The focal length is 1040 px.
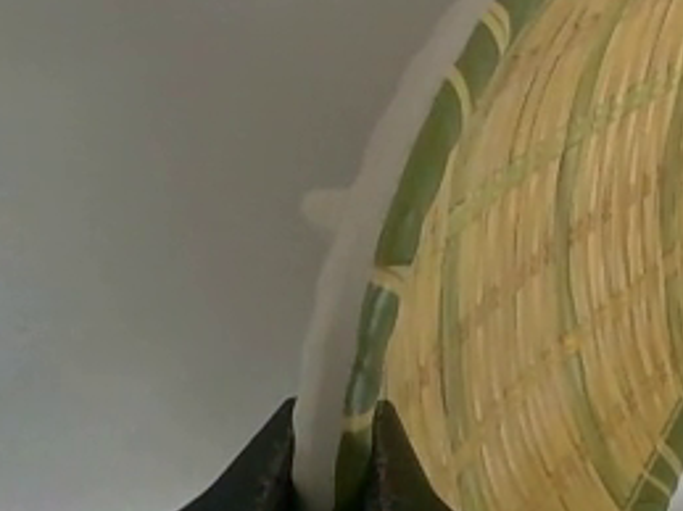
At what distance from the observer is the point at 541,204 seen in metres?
0.211

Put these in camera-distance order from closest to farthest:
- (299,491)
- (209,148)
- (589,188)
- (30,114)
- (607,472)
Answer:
1. (299,491)
2. (30,114)
3. (209,148)
4. (589,188)
5. (607,472)

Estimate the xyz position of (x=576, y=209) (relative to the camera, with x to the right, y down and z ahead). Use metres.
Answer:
(0.051, -0.010, 0.224)

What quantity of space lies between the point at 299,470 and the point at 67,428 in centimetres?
10.8

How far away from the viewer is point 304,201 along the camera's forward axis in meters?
0.218

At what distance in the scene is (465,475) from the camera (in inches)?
8.11

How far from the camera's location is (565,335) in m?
0.231

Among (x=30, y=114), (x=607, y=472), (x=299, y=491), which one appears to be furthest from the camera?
(x=607, y=472)

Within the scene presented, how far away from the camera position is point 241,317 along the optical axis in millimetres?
222

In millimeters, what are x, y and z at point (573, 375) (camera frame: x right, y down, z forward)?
(54, 28, 237)

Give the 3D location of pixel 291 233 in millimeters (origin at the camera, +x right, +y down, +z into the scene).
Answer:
(-10, -5, 220)

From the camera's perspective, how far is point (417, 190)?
12.6 cm

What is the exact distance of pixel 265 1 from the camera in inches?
7.72

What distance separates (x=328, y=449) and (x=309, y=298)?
11.3 centimetres

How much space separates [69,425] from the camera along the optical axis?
208mm

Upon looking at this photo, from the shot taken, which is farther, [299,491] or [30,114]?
[30,114]

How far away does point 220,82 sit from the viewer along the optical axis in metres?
0.198

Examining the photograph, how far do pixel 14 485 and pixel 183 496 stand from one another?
0.131ft

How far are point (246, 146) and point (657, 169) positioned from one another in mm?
106

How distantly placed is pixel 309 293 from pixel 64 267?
0.184ft

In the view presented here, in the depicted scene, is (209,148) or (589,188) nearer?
(209,148)

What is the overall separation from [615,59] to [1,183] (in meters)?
0.125

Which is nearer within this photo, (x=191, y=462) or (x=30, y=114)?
(x=30, y=114)
